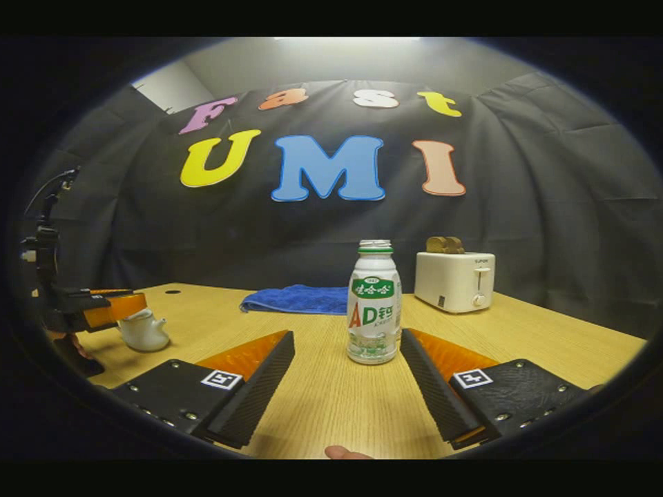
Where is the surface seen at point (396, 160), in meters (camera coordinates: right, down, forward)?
(0.209, -0.334, 0.605)

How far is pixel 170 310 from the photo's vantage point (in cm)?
36.2

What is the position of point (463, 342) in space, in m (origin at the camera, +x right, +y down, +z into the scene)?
(0.216, 0.168, 0.251)

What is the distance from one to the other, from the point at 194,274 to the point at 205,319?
0.36 m

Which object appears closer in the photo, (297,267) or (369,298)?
(369,298)

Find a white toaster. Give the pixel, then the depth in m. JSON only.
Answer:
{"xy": [454, 280], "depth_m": 0.395}

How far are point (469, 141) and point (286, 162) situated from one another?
2.402ft

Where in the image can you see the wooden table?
(547, 346)

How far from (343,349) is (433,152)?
0.73 meters

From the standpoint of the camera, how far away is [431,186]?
60.3 centimetres

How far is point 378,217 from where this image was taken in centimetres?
61.7

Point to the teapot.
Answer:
(143, 331)

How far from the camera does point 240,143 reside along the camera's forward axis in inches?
23.97

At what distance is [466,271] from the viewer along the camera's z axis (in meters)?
0.38

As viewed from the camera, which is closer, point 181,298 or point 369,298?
point 369,298

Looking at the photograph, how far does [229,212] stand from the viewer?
2.062 feet

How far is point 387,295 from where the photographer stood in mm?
221

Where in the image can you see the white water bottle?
(373, 306)

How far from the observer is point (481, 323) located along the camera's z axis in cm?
31.2

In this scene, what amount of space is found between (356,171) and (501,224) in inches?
23.40

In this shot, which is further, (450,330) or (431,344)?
(450,330)
